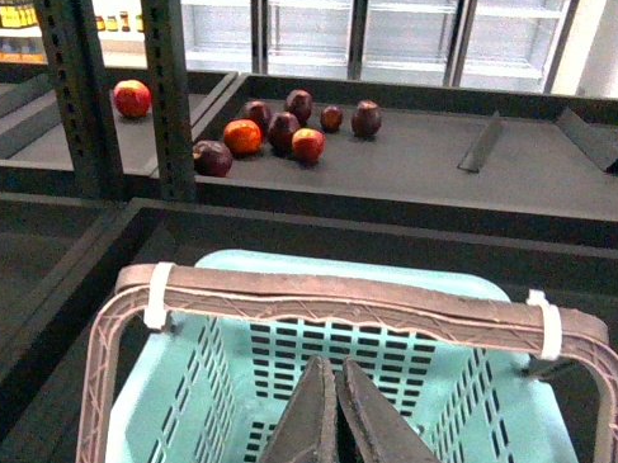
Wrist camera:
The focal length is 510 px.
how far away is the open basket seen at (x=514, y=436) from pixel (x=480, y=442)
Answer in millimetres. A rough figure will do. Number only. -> 55
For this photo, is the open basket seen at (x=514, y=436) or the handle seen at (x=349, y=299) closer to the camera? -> handle
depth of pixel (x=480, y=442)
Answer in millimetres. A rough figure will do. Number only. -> 395
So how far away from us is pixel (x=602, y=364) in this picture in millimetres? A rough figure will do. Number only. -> 249
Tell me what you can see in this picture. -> A slotted basket with a brown handle sits in front of dark display trays, one of which holds several red, orange and dark round items, with pale shelving behind.
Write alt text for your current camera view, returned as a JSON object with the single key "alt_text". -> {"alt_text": "View over an empty-looking shopping basket towards dark store bins with a few scattered fruit-like items"}
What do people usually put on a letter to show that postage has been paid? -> A stamp
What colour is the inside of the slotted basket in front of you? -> Pale mint green
